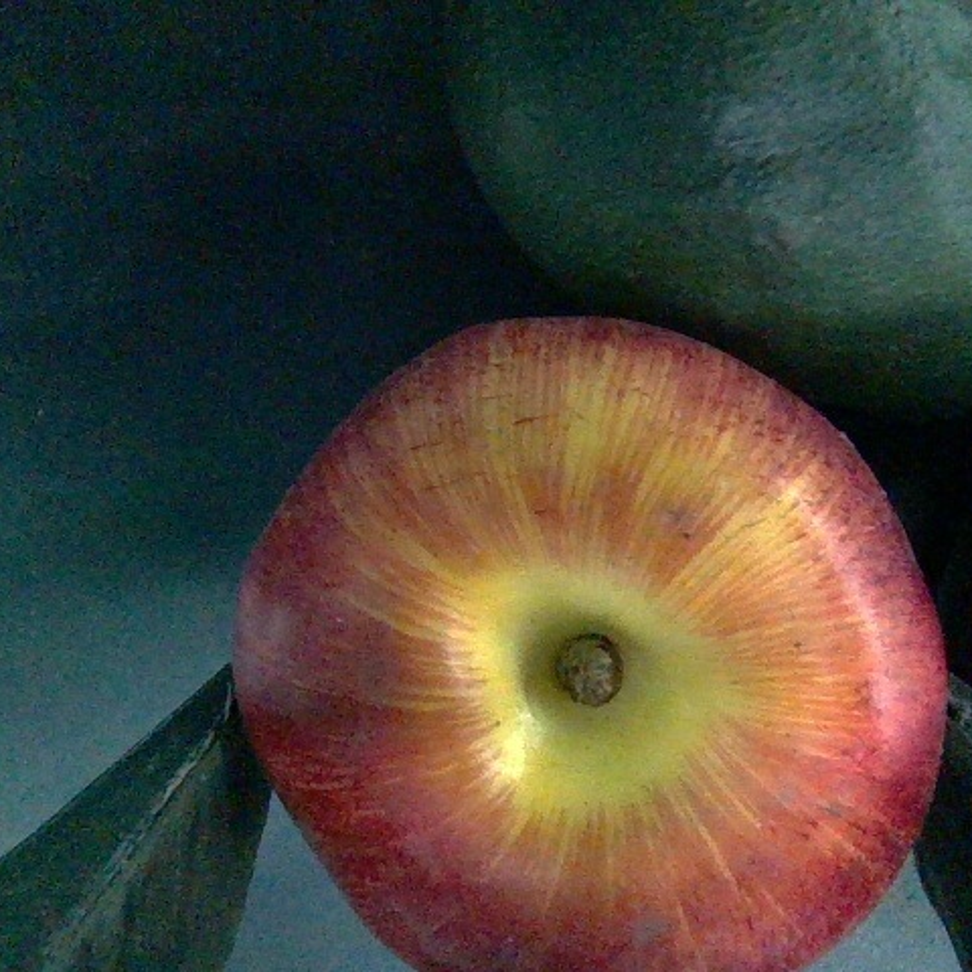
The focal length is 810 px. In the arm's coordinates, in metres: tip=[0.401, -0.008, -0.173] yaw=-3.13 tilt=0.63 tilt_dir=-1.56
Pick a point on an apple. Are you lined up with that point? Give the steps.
Apple: pixel (590, 649)
Spot straight below the gripper: (580, 676)
Gap right in the image ≈ -0.002 m
Gap up in the image ≈ 0.006 m
Image right, in the arm's axes = (cos(yaw), sin(yaw)) = (cos(-3.13), sin(-3.13)) = (-1.000, -0.012)
Image up, in the arm's axes = (-sin(yaw), cos(yaw)) = (0.012, -1.000)
Move = gap right · image right + gap up · image up = -0.002 · (-1.000, -0.012) + 0.006 · (0.012, -1.000) = (0.002, -0.006) m
New position = tip + move = (0.401, -0.008) + (0.002, -0.006) = (0.403, -0.014) m
Length of the move = √(0.002² + (-0.006)²) = 0.006 m
Lined up (within 0.02 m)? 0.006 < 0.02, so yes
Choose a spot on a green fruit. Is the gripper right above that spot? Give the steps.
Green fruit: pixel (806, 183)
Spot straight below the gripper: (580, 676)
Gap right in the image ≈ 0.022 m
Gap up in the image ≈ 0.054 m
Image right, in the arm's axes = (cos(yaw), sin(yaw)) = (cos(-3.13), sin(-3.13)) = (-1.000, -0.012)
Image up, in the arm's axes = (-sin(yaw), cos(yaw)) = (0.012, -1.000)
Move = gap right · image right + gap up · image up = 0.022 · (-1.000, -0.012) + 0.054 · (0.012, -1.000) = (-0.021, -0.054) m
New position = tip + move = (0.401, -0.008) + (-0.021, -0.054) = (0.380, -0.062) m
Length of the move = √((-0.021)² + (-0.054)²) = 0.058 m
Lined up (within 0.02 m)? 0.058 ≥ 0.02, so no
